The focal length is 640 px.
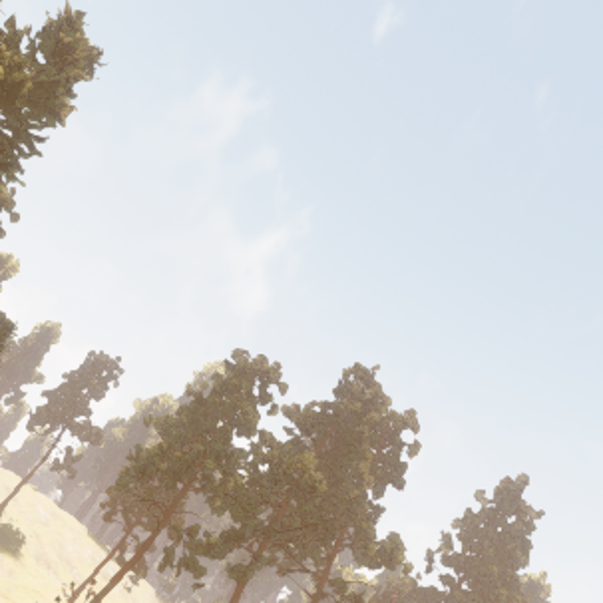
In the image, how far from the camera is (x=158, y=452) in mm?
46960

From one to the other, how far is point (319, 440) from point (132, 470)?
60.2ft

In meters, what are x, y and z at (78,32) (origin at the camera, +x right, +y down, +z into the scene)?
(-13.91, -15.90, 44.39)

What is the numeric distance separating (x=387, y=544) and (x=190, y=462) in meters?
18.7

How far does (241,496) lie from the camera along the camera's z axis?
1930 inches

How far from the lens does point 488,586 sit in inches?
2502

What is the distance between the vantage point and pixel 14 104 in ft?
140

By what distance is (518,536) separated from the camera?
68509mm

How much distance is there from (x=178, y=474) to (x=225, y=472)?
4063 mm

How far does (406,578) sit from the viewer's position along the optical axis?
71229mm

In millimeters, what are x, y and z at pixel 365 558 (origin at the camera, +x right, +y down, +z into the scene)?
(5690, 23106, 53168)

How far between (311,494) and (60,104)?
34.6 metres

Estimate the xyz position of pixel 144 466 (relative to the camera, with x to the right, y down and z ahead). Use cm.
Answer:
(-1180, 1271, 4626)

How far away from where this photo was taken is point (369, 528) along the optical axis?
52.5 meters

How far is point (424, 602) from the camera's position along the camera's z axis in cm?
6841

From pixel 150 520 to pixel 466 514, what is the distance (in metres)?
37.9

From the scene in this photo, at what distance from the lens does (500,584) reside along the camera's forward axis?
63828 millimetres
